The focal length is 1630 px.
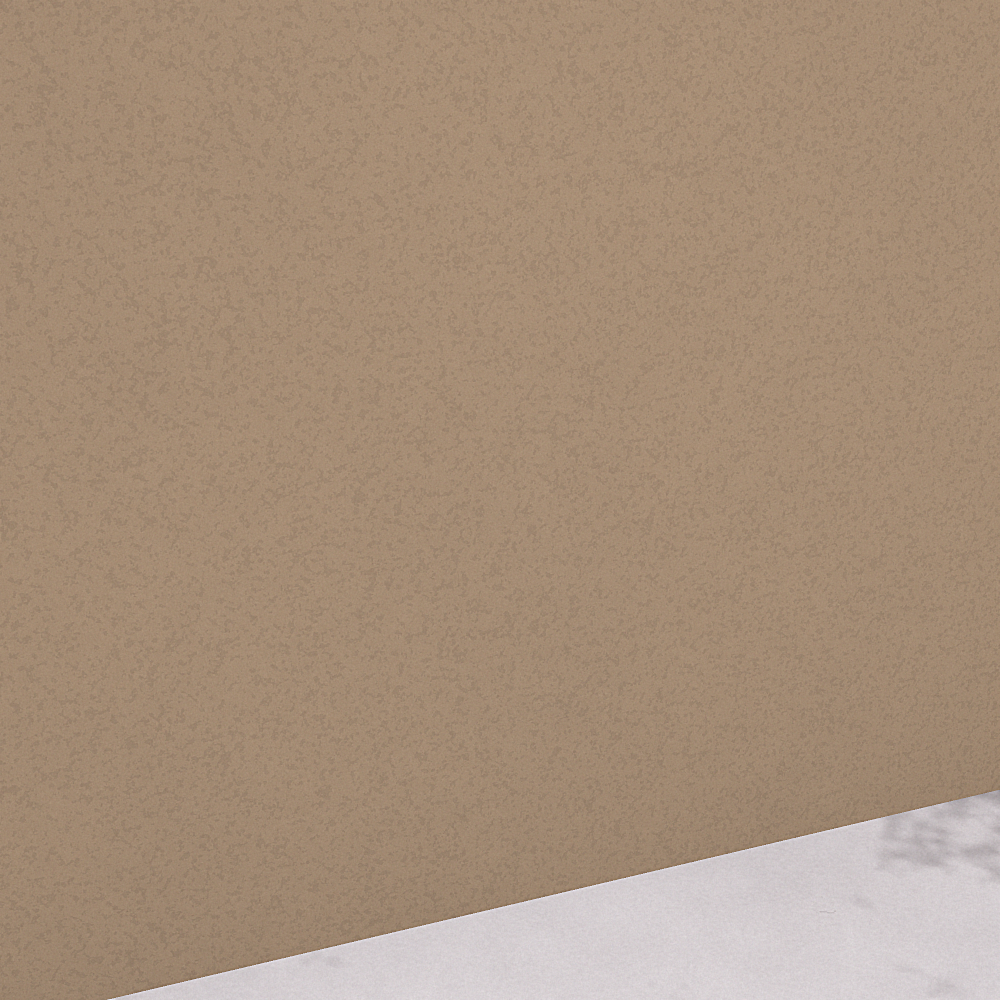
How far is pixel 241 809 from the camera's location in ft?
0.690

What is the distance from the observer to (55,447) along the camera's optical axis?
18.4 centimetres

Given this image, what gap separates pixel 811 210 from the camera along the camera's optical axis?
8.26 inches

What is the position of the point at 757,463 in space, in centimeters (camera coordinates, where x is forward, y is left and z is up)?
(22.1, -3.5, 0.5)

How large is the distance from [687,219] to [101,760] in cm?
9.9

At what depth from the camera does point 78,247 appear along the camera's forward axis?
177 mm

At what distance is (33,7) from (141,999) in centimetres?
12.5

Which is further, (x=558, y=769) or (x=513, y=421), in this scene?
(x=558, y=769)

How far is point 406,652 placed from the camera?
21.1 centimetres

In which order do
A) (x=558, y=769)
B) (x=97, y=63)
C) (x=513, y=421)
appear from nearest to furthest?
(x=97, y=63), (x=513, y=421), (x=558, y=769)

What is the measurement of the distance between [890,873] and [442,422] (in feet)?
0.327

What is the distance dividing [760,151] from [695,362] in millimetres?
28

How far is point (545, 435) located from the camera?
207 mm

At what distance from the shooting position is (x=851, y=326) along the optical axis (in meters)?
0.219

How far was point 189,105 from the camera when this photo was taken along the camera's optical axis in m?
0.176

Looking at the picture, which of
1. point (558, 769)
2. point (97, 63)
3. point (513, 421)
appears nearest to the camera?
point (97, 63)

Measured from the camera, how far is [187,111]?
17.6cm

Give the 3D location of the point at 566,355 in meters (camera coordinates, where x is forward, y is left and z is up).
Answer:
(0.204, -0.008, 0.018)

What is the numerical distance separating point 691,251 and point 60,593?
88 mm

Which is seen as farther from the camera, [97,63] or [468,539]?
[468,539]

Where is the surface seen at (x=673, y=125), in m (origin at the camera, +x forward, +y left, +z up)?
(0.198, -0.021, 0.046)

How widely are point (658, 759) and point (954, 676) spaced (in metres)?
0.050
